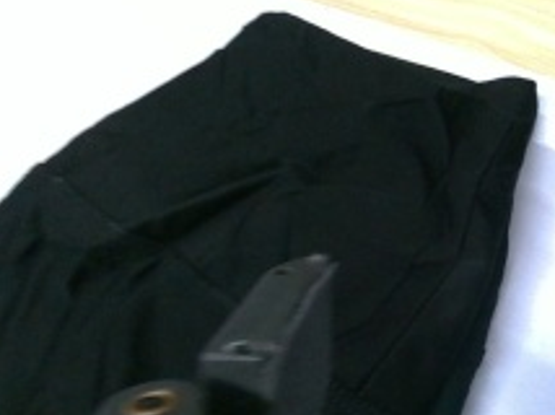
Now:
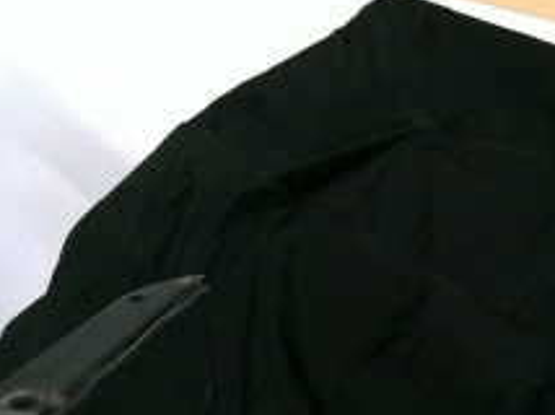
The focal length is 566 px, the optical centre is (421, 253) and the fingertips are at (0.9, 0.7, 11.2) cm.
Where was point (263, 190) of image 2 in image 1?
[115, 244]
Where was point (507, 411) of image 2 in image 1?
out of view
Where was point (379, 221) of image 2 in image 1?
[237, 276]
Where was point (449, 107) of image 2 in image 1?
[322, 142]
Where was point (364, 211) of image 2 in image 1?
[222, 264]
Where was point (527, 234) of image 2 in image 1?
[384, 291]
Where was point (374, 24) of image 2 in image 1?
[253, 47]
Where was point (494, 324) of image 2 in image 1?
[340, 395]
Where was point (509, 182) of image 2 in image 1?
[371, 232]
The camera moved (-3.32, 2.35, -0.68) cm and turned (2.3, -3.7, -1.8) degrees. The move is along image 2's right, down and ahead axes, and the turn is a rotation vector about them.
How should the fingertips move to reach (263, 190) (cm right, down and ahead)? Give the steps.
In image 1: (115, 244)
Lens distortion: small
With the camera's turn undone = (115, 244) rotated by (-2.3, 3.7, 1.8) degrees = (161, 258)
Disparity in x = 161 - 263 = -102 px
Pixels from centre = 161 - 421 = -260 px
Depth = (focal length * move right - pixels from centre * move ahead) / disparity = (566 * (-3.32) - (-260) * (-0.68)) / (-102) = (-1879.12 - 176.8) / (-102) = -2055.92 / (-102) = 20.2 cm
Right of the camera = (x - centre x) * depth / focal length = (263 - 421) * 20.2 / 566 = -5.6 cm
Down from the camera = (y - centre y) * depth / focal length = (190 - 253) * 20.2 / 566 = -2.2 cm
From the fingertips = (right, down, depth) - fingertips = (-5.6, -2.2, 20.2) - (0.9, 0.7, 11.2) = (-6.5, -2.9, 9.0) cm
If I closed now, would that point be between the fingertips? no
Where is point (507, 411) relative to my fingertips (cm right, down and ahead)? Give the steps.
In image 1: out of view, so can't triangulate
Estimated depth: about 14.9 cm
Right of the camera = (x - centre x) * depth / focal length = (507 - 421) * 14.9 / 566 = 2.3 cm
Down from the camera = (y - centre y) * depth / focal length = (411 - 253) * 14.9 / 566 = 4.2 cm
From the fingertips = (right, down, depth) - fingertips = (2.3, 4.2, 14.9) - (0.9, 0.7, 11.2) = (1.4, 3.5, 3.7) cm
If I closed now, would that point be between the fingertips? no
